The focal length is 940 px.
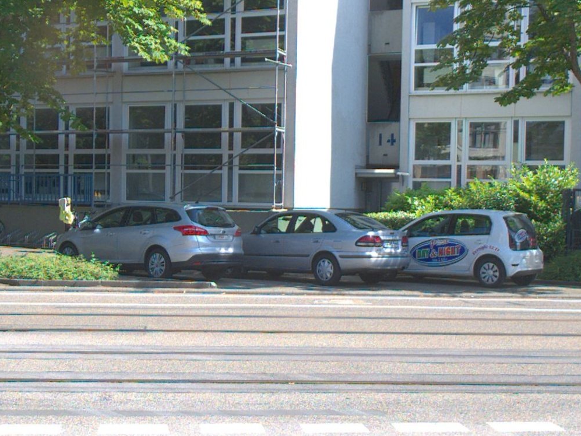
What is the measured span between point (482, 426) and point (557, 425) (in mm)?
551

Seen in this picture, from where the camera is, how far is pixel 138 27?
805 inches

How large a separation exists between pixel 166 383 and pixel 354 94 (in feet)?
82.1

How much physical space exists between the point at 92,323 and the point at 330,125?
1869 centimetres

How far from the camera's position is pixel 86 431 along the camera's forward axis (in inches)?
255

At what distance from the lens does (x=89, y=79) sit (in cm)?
2840

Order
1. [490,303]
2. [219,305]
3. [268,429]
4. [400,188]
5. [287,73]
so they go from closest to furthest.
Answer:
[268,429], [219,305], [490,303], [287,73], [400,188]

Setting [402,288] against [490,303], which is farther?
[402,288]

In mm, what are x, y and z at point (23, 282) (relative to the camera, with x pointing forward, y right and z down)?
(16136, -4663, 1084)

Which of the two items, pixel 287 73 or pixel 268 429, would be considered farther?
pixel 287 73

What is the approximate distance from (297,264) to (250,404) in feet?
37.6

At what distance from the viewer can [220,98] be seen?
27018mm

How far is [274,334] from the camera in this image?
11.1 m

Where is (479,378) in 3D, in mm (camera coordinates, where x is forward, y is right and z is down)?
(8528, 1684, 1364)

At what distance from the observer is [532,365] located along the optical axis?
31.1ft

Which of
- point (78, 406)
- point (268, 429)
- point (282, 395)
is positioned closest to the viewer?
point (268, 429)

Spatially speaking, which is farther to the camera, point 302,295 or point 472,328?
point 302,295

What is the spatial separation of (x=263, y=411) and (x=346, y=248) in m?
10.9

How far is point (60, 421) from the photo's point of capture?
6777 mm

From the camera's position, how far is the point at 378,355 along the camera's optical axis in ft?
32.1

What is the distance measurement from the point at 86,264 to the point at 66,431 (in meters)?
10.9

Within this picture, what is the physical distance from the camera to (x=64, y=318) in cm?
1217

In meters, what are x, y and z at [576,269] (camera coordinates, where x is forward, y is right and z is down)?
(20.42, 6.04, 1.03)
